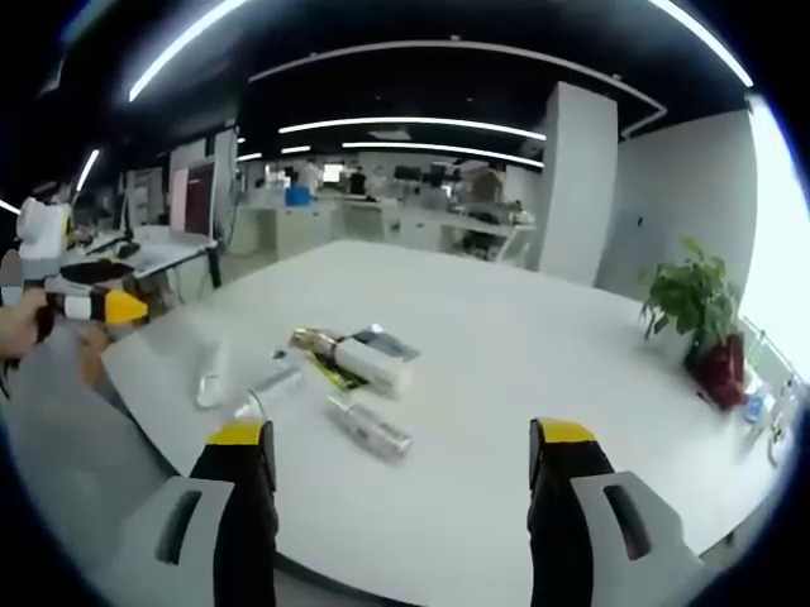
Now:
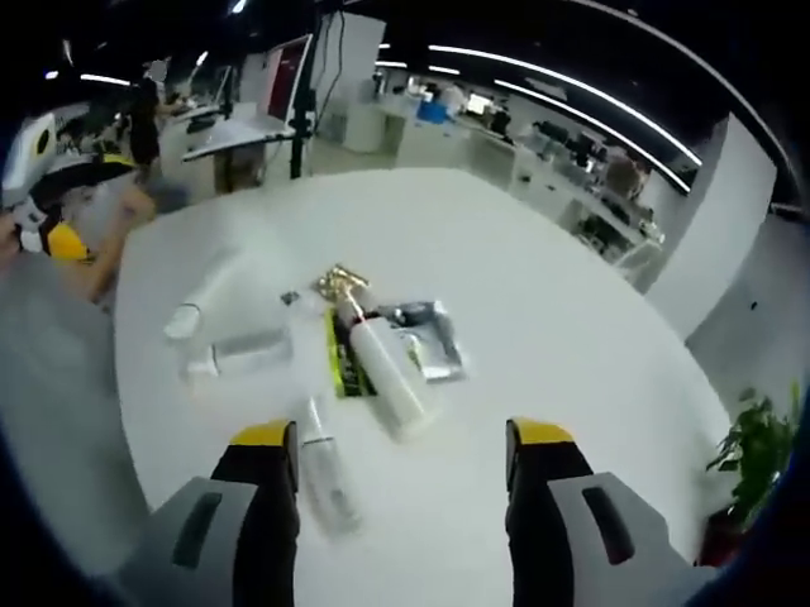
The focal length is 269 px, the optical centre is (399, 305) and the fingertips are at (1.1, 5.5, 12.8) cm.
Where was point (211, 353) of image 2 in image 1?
[251, 394]
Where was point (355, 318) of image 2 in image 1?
[332, 345]
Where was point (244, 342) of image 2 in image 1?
[269, 382]
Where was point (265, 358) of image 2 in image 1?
[291, 385]
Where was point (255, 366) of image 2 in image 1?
[283, 394]
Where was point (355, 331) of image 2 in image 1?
[337, 353]
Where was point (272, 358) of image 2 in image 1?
[293, 385]
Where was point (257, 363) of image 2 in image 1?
[287, 389]
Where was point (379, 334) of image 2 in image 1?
[352, 348]
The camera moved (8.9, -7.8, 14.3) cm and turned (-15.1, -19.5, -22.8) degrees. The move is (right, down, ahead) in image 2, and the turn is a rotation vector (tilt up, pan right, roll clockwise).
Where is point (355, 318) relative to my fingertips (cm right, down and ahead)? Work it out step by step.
Same point in image 1: (332, 345)
Lens distortion: small
Without the rotation = (332, 345) rotated by (15.1, 19.5, 22.8) degrees = (427, 264)
Disparity in x = 427 - 355 = 72 px
Pixels from centre = 427 - 399 = 28 px
Depth = (focal length × move right - pixels from centre × move ahead) / disparity = (269 × 8.9 - 28 × 14.3) / 72 = (2394.1 - 400.4) / 72 = 1993.7 / 72 = 27.7 cm
Right of the camera = (x - centre x) × depth / focal length = (355 - 399) × 27.7 / 269 = -4.5 cm
Down from the camera = (y - centre y) × depth / focal length = (318 - 305) × 27.7 / 269 = 1.3 cm
Offset = (right, down, depth) - fingertips = (-4.5, 1.3, 27.7) - (1.1, 5.5, 12.8) = (-5.6, -4.2, 14.9) cm
Between the fingers? no
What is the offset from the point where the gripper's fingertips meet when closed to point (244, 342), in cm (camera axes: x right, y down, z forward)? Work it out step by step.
Same point in image 1: (269, 382)
Lens distortion: large, but it has little effect on this depth
Without the rotation = (269, 382) rotated by (15.1, 19.5, 22.8) degrees = (365, 274)
Disparity in x = 365 - 244 = 121 px
Pixels from centre = 365 - 399 = -34 px
Depth = (focal length × move right - pixels from centre × move ahead) / disparity = (269 × 8.9 - (-34) × 14.3) / 121 = (2394.1 - (-486.2)) / 121 = 2880.3 / 121 = 23.8 cm
Right of the camera ≈ -15.6 cm
Down from the camera ≈ 3.7 cm
Offset = (right, down, depth) - fingertips = (-15.6, 3.7, 23.8) - (1.1, 5.5, 12.8) = (-16.7, -1.8, 11.0) cm
Between the fingers? no
